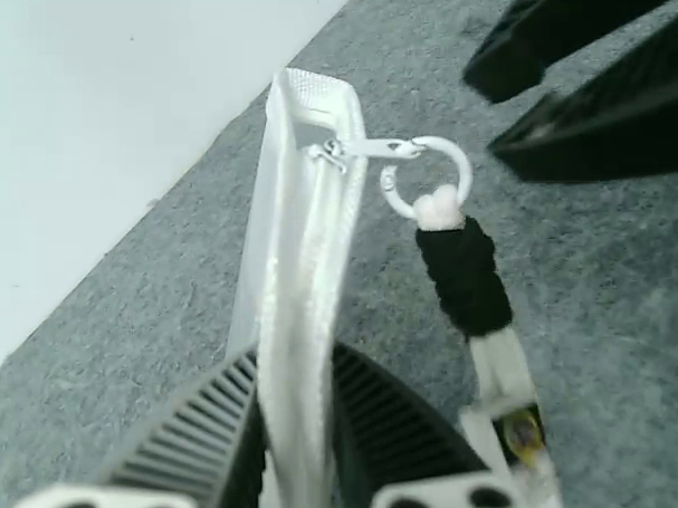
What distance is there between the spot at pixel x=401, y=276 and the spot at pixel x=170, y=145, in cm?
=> approx. 34.3 centimeters
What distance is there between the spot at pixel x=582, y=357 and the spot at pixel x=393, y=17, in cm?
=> approx. 40.7 centimeters
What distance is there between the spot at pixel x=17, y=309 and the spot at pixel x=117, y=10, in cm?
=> approx. 29.1 centimeters
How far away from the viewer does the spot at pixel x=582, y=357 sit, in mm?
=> approx. 226 millimeters
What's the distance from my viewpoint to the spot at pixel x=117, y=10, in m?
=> approx. 0.460 meters
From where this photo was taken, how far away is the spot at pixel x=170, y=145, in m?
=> approx. 0.526 meters
